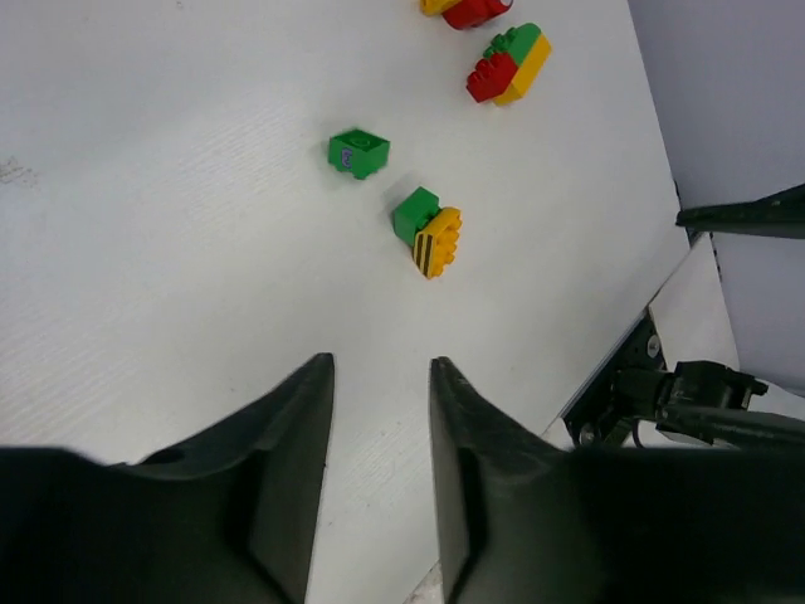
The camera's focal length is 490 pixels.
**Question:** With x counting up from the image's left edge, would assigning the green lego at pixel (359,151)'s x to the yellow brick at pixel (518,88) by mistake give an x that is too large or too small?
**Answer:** Too small.

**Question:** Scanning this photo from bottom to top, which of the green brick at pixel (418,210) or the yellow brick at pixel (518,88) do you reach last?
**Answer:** The yellow brick.

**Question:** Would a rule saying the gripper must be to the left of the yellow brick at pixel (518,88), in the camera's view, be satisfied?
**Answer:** Yes.

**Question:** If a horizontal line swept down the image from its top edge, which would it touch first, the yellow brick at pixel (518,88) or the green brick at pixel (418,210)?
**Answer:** The yellow brick.

